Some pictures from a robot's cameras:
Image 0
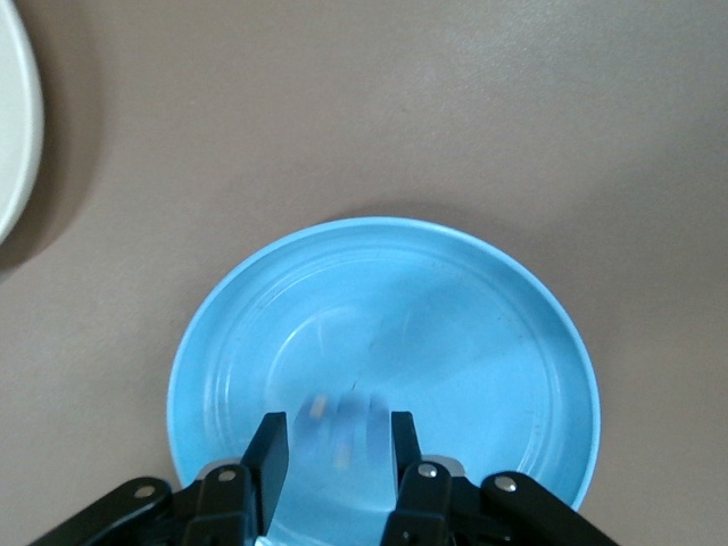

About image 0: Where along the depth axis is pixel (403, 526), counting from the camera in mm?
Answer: 88 mm
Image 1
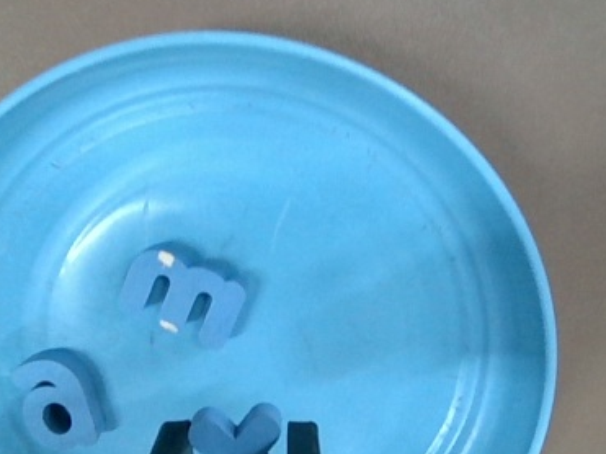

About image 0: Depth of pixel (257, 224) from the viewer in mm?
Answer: 216 mm
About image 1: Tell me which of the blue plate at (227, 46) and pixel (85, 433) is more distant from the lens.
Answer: pixel (85, 433)
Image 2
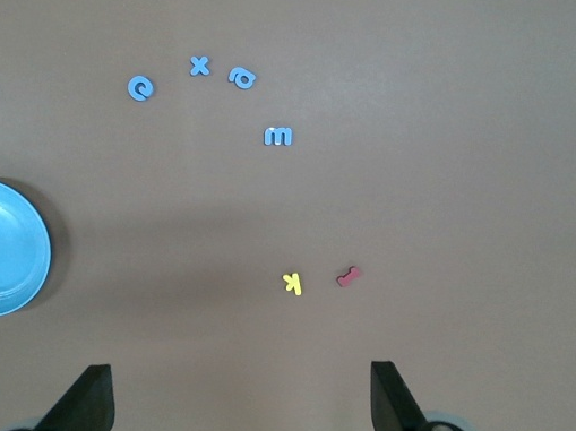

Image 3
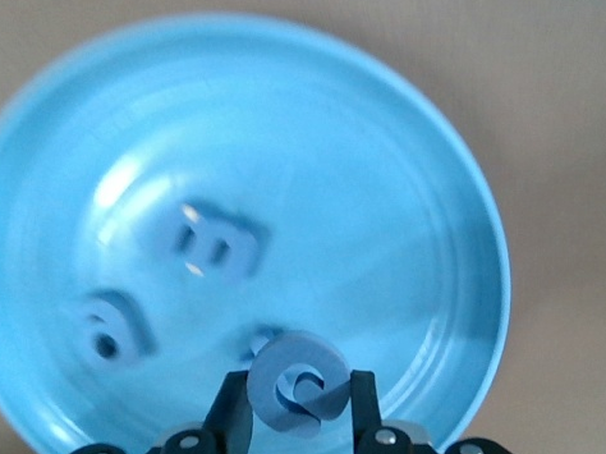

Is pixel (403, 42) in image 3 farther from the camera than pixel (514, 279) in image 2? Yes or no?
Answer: no
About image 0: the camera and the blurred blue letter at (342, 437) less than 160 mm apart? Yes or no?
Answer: no
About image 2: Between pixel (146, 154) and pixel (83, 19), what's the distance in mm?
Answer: 195 mm
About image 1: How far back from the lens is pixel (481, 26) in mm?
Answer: 192 mm
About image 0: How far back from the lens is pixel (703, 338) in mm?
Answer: 214 mm
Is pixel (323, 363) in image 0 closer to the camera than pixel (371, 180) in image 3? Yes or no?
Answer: no
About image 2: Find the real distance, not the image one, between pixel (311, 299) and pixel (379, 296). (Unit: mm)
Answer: 101 mm
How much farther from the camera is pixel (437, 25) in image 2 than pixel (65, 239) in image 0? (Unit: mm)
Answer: 373 mm
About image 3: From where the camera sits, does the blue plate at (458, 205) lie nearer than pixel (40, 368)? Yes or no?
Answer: yes
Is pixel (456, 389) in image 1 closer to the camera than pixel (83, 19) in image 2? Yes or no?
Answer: yes
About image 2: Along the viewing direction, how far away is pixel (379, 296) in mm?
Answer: 654 mm
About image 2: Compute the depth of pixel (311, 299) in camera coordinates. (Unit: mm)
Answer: 649 mm
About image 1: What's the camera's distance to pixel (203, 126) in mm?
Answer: 188 mm
